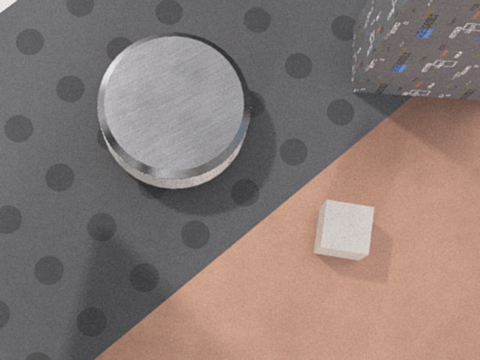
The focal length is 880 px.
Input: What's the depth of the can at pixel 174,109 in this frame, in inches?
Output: 19.0 in
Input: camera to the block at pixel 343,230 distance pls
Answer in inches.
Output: 19.0 in
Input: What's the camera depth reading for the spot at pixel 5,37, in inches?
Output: 20.5 in
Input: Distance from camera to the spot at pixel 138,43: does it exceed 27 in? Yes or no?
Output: no
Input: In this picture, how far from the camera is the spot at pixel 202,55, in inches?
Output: 19.3 in
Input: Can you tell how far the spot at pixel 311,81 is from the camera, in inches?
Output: 20.8 in
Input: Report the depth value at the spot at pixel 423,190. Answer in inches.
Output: 20.4 in
